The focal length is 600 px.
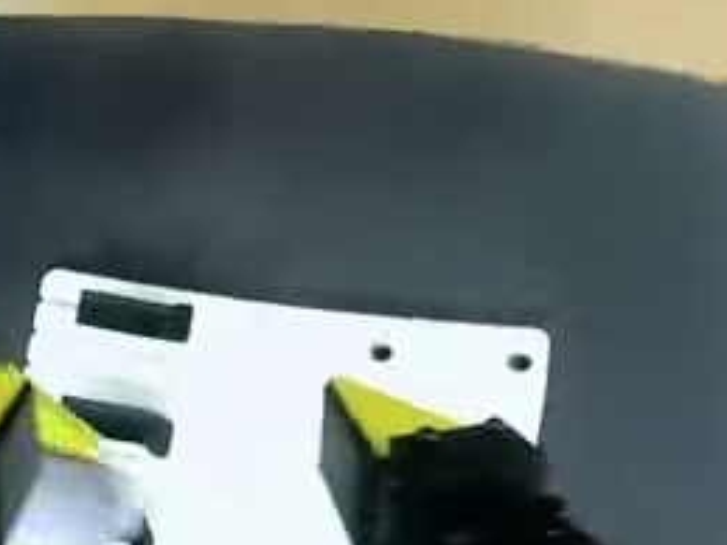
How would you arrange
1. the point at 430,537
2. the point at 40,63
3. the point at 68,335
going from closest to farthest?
the point at 430,537 < the point at 68,335 < the point at 40,63

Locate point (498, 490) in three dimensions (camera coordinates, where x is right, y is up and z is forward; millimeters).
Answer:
(21, -31, 81)

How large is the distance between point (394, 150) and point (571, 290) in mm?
138

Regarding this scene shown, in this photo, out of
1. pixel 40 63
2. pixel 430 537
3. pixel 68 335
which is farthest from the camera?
pixel 40 63

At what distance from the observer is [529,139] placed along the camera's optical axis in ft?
1.185

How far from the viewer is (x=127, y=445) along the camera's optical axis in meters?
0.302

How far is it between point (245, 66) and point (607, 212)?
25.1 cm

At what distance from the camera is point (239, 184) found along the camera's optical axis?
342 millimetres

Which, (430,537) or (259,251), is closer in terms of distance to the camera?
(430,537)

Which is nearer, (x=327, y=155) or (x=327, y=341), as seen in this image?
(x=327, y=341)

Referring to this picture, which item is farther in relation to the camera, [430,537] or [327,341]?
[327,341]

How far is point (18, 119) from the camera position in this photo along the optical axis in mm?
337

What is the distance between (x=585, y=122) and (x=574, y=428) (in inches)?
7.45

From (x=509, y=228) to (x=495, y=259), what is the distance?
0.021 meters

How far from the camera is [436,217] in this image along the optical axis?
0.348 metres

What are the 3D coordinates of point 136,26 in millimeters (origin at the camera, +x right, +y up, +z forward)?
(-149, 166, 355)

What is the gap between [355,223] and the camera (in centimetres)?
34.4

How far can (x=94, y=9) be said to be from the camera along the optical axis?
1.151 meters

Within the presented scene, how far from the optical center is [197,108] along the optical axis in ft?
1.142

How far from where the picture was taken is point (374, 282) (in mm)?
339

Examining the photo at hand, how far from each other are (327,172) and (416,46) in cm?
10.5

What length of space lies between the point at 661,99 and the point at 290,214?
27.5 centimetres

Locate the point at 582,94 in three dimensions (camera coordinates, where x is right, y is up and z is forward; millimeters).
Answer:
(153, 110, 370)
